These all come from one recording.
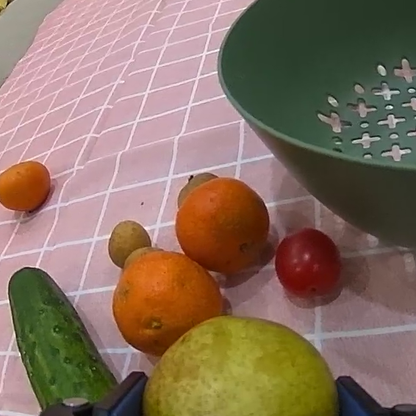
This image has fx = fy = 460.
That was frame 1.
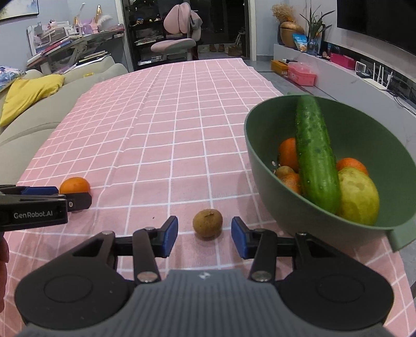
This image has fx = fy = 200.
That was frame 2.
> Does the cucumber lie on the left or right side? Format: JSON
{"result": "right"}
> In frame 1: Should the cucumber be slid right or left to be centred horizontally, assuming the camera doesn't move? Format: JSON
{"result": "right"}
